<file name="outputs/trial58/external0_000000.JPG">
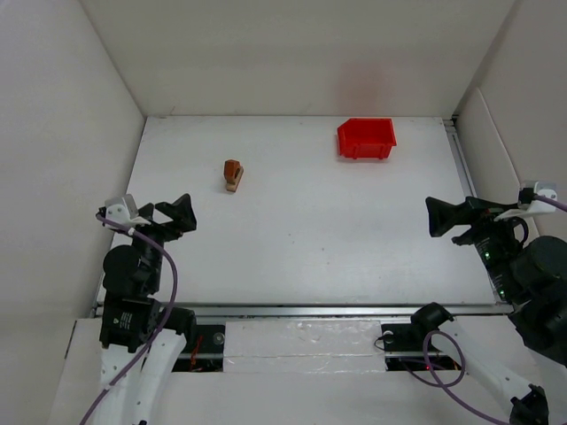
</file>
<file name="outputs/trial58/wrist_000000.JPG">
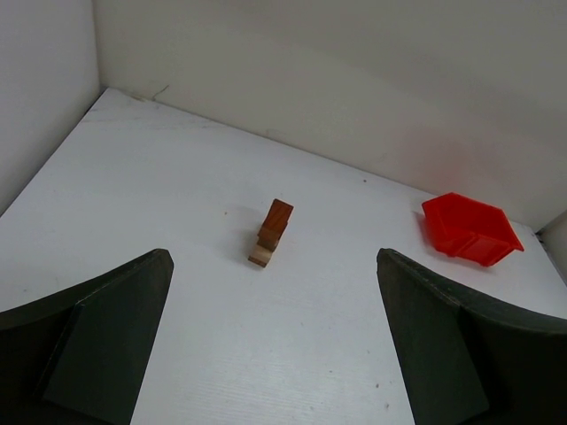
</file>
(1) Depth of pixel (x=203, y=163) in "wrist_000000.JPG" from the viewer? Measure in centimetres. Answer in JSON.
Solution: {"value_cm": 63.6}
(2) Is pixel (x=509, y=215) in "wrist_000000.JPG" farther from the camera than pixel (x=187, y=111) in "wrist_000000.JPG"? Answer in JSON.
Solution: {"value": true}
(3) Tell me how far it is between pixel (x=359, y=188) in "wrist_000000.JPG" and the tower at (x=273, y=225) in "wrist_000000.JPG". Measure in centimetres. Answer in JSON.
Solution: {"value_cm": 33.2}
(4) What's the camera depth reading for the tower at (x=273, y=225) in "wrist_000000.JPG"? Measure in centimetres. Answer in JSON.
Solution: {"value_cm": 49.5}
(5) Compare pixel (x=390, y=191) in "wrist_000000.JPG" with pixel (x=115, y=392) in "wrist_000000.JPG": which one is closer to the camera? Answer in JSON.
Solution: {"value": "pixel (x=115, y=392) in \"wrist_000000.JPG\""}
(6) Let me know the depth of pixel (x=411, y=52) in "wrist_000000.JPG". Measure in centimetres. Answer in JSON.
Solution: {"value_cm": 62.0}
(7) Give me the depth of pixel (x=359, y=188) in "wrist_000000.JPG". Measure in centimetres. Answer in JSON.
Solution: {"value_cm": 76.4}
